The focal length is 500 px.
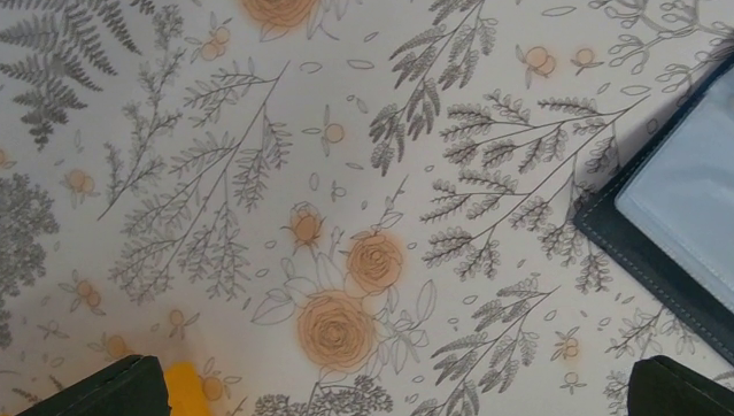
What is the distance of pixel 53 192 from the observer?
0.282m

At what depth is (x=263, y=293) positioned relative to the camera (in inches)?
10.12

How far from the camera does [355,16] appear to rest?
234mm

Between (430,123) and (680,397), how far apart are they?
170 mm

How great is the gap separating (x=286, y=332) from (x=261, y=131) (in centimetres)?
10.2

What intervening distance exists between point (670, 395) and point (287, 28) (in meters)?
0.220

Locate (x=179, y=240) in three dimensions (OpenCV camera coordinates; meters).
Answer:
(-0.098, 0.017, 0.266)

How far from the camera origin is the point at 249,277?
0.847 feet

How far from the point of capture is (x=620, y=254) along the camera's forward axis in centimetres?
21.1

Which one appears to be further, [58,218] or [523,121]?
[58,218]

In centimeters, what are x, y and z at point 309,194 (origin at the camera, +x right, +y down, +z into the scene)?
(-2.8, -0.7, 24.7)

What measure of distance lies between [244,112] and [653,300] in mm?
211

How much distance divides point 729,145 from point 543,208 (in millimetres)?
78

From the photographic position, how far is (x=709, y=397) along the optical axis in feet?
0.232

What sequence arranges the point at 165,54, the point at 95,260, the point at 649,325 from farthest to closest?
the point at 95,260, the point at 165,54, the point at 649,325

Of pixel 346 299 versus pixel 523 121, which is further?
pixel 346 299

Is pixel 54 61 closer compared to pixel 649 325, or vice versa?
pixel 649 325

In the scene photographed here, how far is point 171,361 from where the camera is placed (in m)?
0.273

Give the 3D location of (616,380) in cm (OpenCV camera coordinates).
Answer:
(11.3, 7.8, 22.0)

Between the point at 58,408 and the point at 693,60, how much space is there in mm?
241

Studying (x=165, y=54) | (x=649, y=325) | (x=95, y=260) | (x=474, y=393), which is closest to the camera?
(x=649, y=325)

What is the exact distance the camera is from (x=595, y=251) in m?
0.217

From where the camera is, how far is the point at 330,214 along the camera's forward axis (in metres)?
0.245
